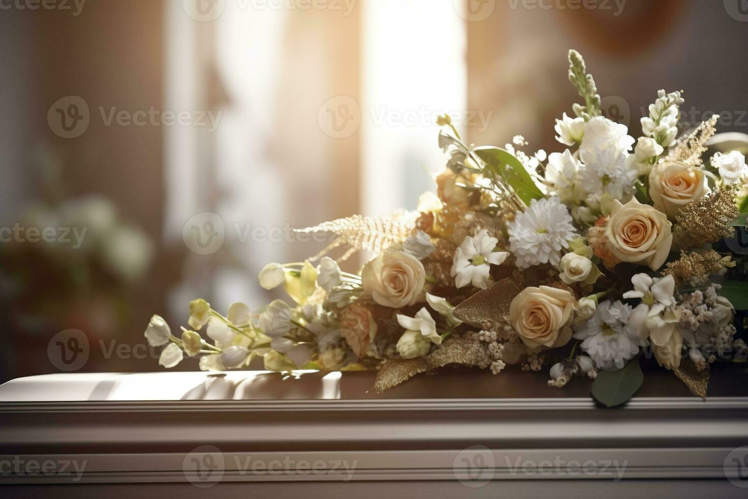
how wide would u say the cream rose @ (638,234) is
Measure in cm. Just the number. 6.6
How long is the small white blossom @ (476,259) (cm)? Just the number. 5.9
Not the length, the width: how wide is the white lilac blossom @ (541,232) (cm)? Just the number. 7.2
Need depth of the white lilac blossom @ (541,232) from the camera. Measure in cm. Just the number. 60.2
